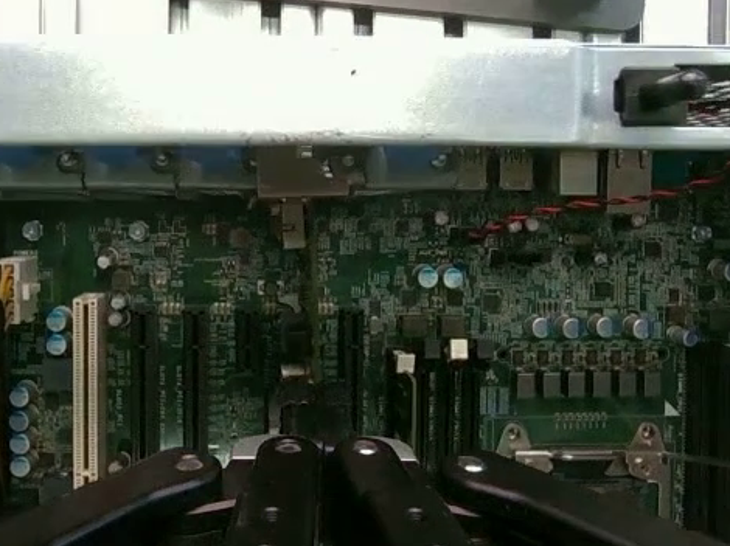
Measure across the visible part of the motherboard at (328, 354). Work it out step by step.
True size ≈ 27.7 cm
Edges: (7, 357), (694, 352)
Size in the image = √((694 − 7)² + (357 − 352)²) = 687 px
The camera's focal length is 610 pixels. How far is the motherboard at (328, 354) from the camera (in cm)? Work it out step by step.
Depth = focal length × true size / size in the image = 610 × 27.7 / 687 = 24.6 cm
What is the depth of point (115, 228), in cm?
24.1
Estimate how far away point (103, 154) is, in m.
0.121
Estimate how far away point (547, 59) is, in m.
0.095
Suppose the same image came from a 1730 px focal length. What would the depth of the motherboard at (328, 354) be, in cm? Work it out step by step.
Depth = focal length × true size / size in the image = 1730 × 27.7 / 687 = 69.8 cm
